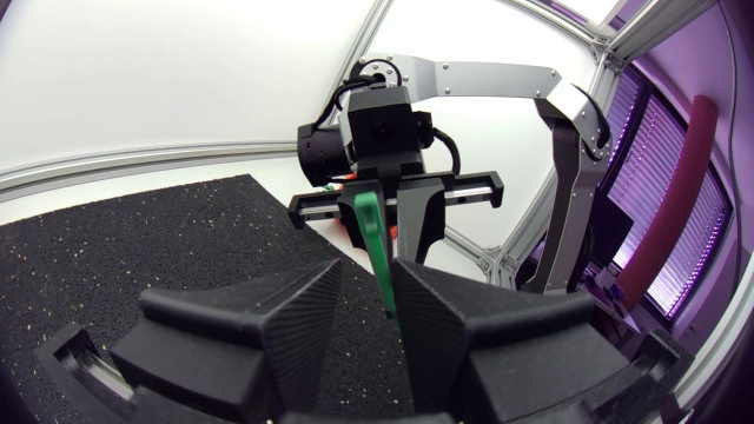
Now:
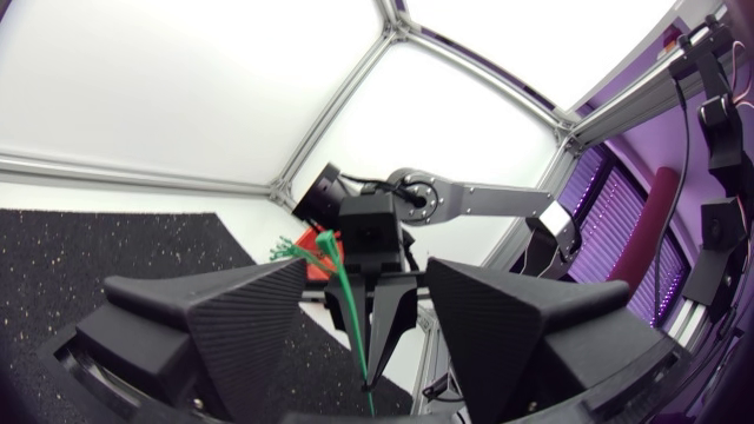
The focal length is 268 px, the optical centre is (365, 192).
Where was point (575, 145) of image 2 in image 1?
[614, 61]
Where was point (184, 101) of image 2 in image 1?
[196, 68]
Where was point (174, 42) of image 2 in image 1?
[173, 13]
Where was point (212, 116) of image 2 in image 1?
[229, 77]
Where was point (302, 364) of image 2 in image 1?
[356, 320]
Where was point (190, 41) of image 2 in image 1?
[189, 8]
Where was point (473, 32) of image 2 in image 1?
out of view
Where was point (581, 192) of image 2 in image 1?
[623, 120]
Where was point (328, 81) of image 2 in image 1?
[345, 25]
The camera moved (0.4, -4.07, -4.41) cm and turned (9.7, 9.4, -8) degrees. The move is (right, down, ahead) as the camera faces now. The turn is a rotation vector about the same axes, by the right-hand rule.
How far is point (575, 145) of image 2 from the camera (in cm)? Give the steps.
Match in image 1: (614, 61)
Lens distortion: too large to triangulate
Depth ~ 62.3 cm
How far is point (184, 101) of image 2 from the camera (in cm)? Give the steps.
Match in image 1: (196, 68)
Lens distortion: too large to triangulate
Depth ~ 44.7 cm
